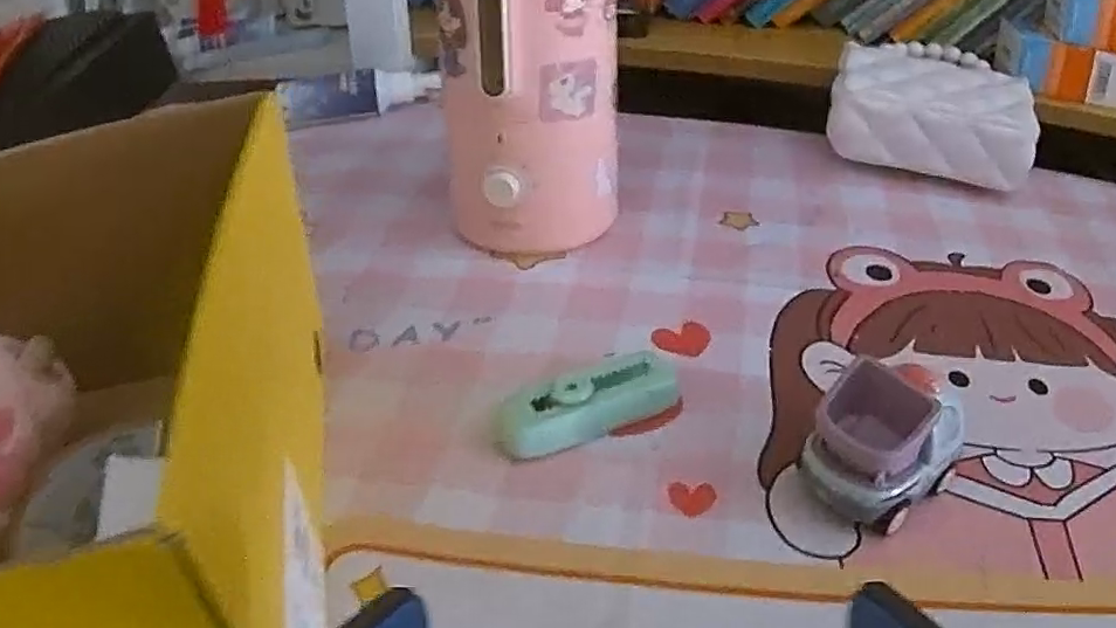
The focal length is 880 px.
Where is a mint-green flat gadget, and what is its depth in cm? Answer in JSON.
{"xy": [589, 402], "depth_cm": 31.2}
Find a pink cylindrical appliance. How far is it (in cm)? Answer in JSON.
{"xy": [524, 81], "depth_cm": 35.8}
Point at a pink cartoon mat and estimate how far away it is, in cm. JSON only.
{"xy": [1051, 262], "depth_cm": 43.2}
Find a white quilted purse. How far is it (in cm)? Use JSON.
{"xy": [934, 128], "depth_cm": 46.1}
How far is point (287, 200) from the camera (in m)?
0.293
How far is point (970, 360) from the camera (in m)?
0.363
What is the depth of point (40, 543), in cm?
22.0
